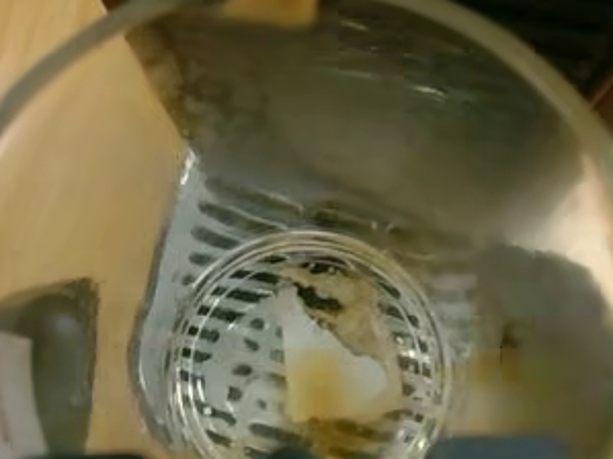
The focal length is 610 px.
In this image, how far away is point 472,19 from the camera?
77mm

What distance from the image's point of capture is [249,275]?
14.1 cm

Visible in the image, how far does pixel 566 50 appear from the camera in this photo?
80mm

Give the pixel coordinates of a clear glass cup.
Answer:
(283,285)

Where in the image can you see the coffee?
(335,386)

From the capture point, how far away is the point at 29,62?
0.196m
